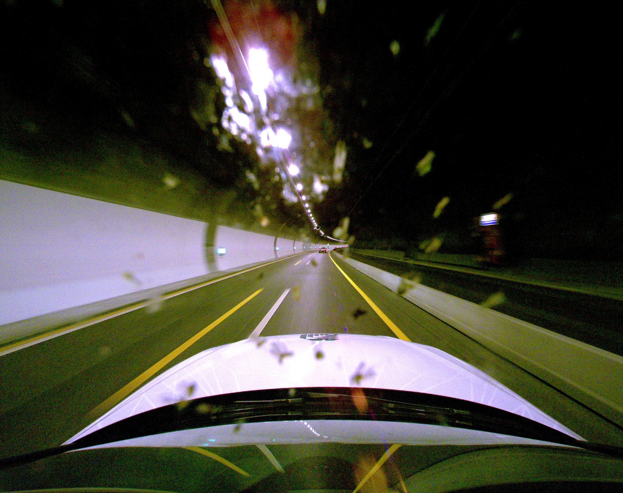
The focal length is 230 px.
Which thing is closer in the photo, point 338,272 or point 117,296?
point 117,296

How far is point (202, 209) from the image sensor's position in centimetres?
1265

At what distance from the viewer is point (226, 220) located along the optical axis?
16.3 meters

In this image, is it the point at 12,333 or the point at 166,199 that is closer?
the point at 12,333

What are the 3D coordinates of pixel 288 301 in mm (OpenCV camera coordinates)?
(-769, 1547, 6549)

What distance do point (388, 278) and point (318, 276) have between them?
422cm

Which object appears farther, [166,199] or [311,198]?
[311,198]

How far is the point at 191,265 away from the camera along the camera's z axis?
486 inches

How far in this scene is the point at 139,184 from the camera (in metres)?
8.12

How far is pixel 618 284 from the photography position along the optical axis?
754cm

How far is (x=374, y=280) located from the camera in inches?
407

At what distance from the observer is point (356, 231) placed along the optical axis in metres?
59.1

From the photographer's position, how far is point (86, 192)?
258 inches

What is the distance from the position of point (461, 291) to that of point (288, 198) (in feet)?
66.0

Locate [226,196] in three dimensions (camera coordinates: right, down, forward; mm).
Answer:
(-5460, -2945, 14197)

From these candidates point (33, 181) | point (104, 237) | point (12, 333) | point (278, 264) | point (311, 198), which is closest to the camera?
point (12, 333)

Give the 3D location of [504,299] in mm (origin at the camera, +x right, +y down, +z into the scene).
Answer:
(5192, 1470, 6404)

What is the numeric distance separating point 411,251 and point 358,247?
41154mm

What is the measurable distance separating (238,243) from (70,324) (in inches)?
589

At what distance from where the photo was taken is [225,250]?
17.0 metres

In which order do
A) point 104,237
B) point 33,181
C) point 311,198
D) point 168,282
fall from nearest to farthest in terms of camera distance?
point 33,181 < point 104,237 < point 168,282 < point 311,198

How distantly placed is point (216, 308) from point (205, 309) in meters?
0.26

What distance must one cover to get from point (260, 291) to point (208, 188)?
6.98 metres
